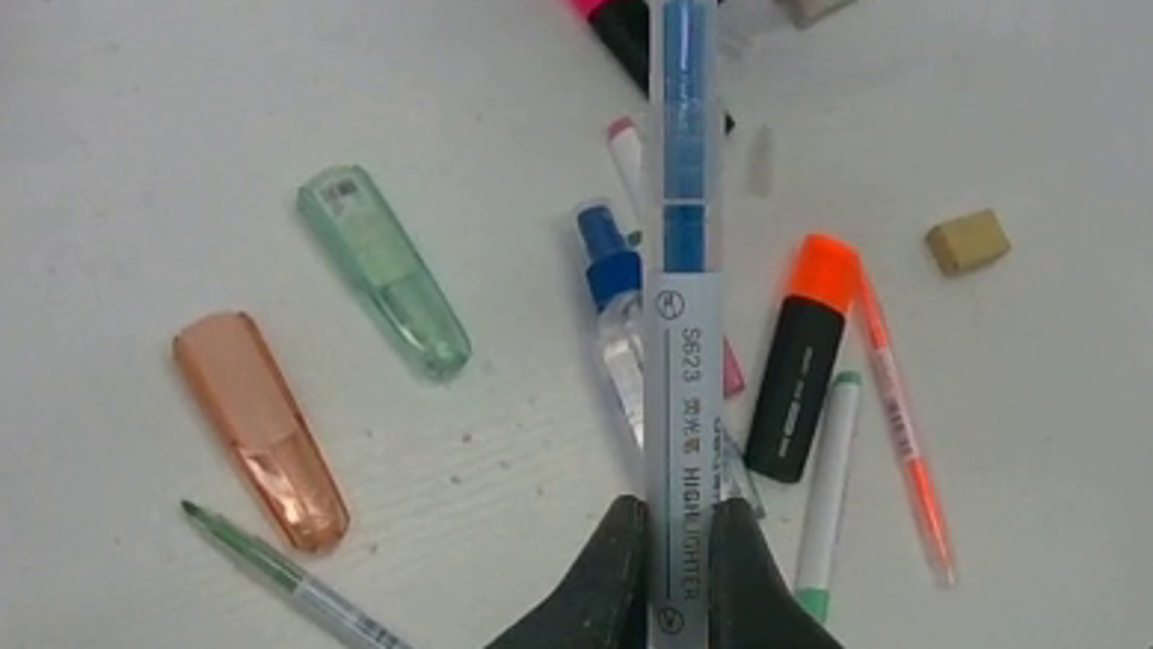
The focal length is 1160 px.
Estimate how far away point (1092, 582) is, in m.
0.48
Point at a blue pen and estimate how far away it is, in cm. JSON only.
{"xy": [683, 274], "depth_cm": 14.3}
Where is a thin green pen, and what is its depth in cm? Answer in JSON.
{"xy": [309, 597], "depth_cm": 36.5}
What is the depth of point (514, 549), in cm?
39.7
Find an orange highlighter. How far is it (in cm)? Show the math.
Position in the image: (223, 354)
Opposite edges: (202, 318), (324, 548)
Size in pixels = sqrt((324 - 202)**2 + (548 - 318)**2) = 260 px
True size ~ 8.5 cm
Distance from the camera = focal length * true size / size in pixels = 1160 * 8.5 / 260 = 37.9 cm
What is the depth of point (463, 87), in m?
0.46
